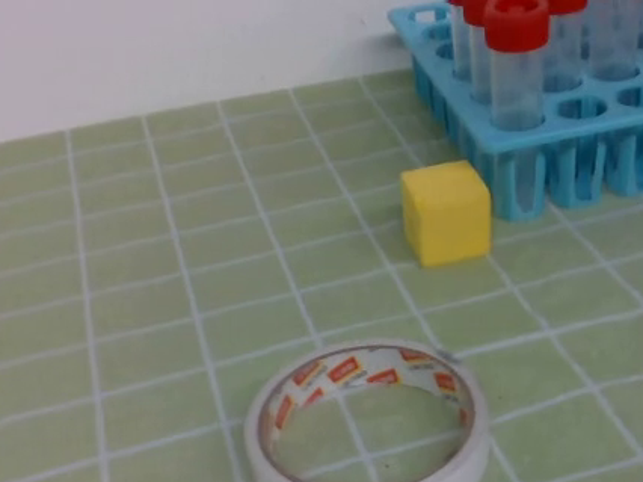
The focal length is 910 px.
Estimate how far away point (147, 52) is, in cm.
57.8
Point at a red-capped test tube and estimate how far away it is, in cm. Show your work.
Pixel: (516, 23)
Edge pixels: (491, 64), (542, 64)
Size in pixels = 542 - 491 = 51 px
True size ≈ 2.4 cm
Depth = focal length · true size / size in pixels = 910 · 2.4 / 51 = 42.8 cm
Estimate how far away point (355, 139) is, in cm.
55.7
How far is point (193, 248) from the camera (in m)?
0.47
